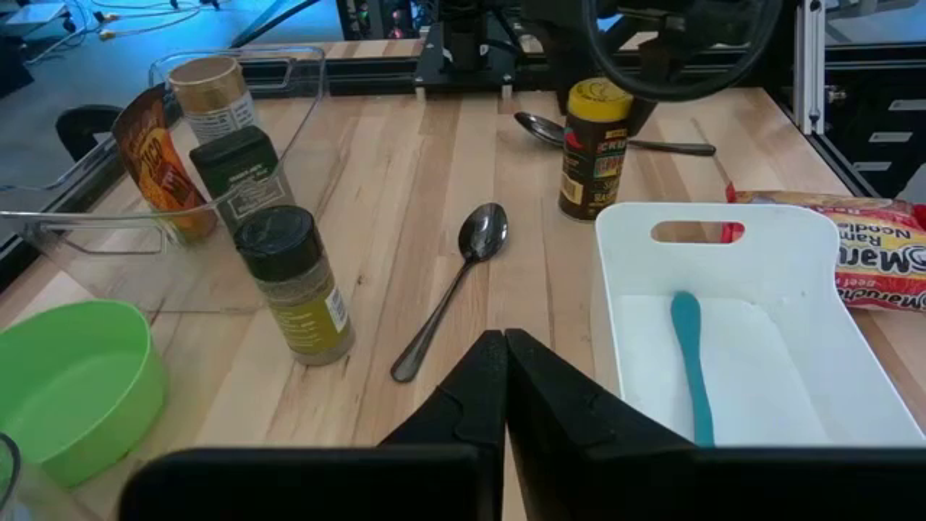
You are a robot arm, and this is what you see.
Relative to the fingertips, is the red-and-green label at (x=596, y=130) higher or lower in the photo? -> higher
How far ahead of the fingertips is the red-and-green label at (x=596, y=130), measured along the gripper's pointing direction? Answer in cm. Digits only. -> 26.7
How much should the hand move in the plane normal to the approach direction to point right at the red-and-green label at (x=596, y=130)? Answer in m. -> right 0.087, then up 0.030
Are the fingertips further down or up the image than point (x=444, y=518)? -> up
